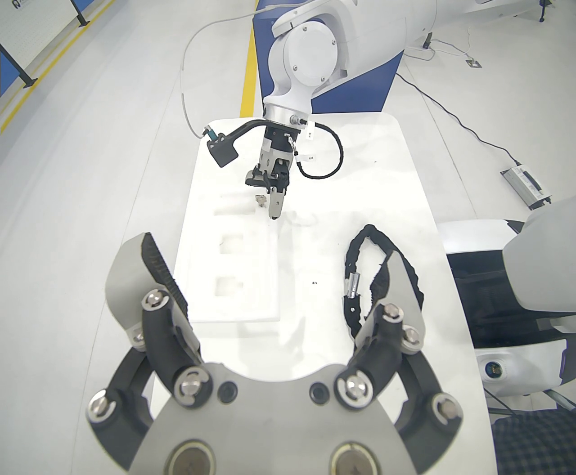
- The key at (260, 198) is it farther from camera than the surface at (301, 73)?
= Yes
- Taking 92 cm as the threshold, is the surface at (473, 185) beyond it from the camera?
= Yes
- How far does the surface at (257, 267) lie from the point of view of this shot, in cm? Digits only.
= 43.0
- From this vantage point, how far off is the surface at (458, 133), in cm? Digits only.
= 140.0
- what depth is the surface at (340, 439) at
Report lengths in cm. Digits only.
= 4.7
